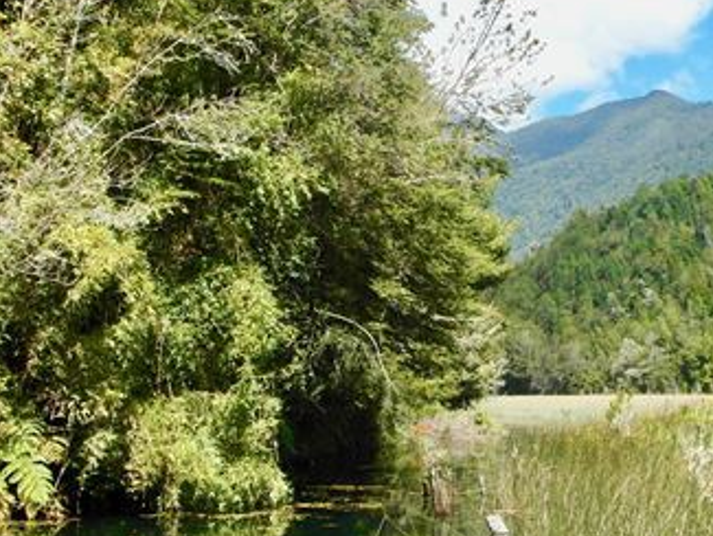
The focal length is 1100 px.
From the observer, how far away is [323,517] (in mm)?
15487

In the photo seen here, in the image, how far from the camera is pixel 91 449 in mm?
14096

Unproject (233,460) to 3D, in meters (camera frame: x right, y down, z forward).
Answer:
(-1.68, 2.66, 15.24)

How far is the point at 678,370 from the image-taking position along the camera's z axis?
2487 inches

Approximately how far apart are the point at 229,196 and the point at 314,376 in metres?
4.03

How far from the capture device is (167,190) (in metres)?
14.8

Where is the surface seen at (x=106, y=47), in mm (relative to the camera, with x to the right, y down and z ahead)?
(-3170, -2802, 14430)

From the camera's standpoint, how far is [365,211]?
1863cm

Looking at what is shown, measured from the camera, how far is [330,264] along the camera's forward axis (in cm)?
1922

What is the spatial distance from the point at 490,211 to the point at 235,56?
14.4 meters

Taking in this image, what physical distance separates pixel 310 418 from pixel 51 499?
259 inches

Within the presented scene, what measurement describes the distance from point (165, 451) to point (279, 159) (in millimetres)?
4391

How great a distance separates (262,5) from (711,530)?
12010 mm

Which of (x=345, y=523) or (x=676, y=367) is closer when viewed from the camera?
(x=345, y=523)

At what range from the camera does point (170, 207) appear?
1467 centimetres

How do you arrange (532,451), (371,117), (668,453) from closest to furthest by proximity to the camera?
(668,453) < (532,451) < (371,117)

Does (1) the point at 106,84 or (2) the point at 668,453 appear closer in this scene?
(2) the point at 668,453

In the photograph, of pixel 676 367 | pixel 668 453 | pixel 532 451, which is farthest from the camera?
pixel 676 367

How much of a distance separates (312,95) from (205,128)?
3.26 meters

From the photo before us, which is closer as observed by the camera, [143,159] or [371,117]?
[143,159]

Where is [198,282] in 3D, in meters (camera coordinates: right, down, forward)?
(-2.11, 0.21, 15.01)

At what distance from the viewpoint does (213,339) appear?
15.0m

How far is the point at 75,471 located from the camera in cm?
1495
